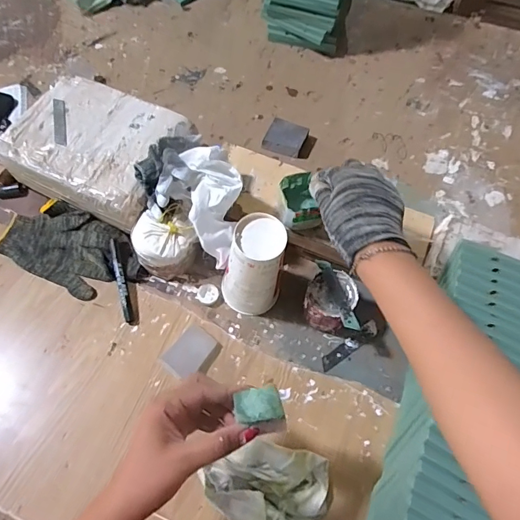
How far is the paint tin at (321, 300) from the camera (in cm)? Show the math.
Edges: (333, 270), (333, 332)
True span ≈ 8.6 cm
Span in the image = 332 - 270 = 62 px
Focal length ≈ 410 px
Depth = focal length × true span / span in the image = 410 × 8.6 / 62 = 56.9 cm
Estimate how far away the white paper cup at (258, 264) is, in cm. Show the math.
Edges: (265, 212), (246, 315)
True span ≈ 13.8 cm
Span in the image = √((265 - 246)² + (315 - 212)²) = 105 px
Depth = focal length × true span / span in the image = 410 × 13.8 / 105 = 53.9 cm
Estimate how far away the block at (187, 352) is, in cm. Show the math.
Edges: (211, 335), (174, 375)
True span ≈ 7.3 cm
Span in the image = √((211 - 174)² + (375 - 335)²) = 54 px
Depth = focal length × true span / span in the image = 410 × 7.3 / 54 = 55.4 cm
